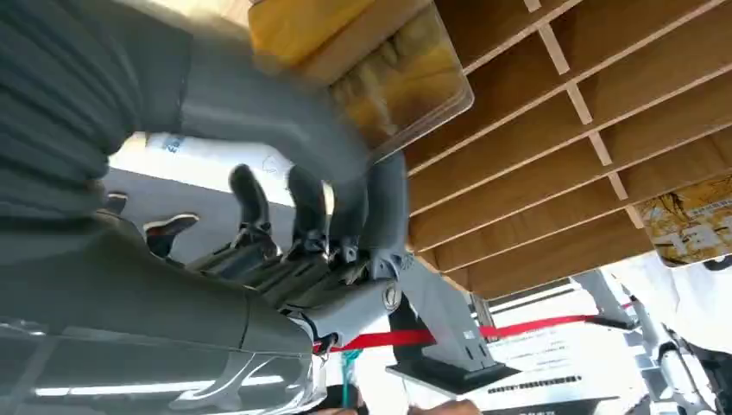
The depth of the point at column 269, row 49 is 16.0 cm.
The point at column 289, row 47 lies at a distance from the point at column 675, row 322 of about 98.5 cm.
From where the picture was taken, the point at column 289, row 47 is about 15.1 cm away.
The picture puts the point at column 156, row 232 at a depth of 177.2 cm.
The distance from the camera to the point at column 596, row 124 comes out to 14.2 cm.
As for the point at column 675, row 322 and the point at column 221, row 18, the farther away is the point at column 675, row 322.
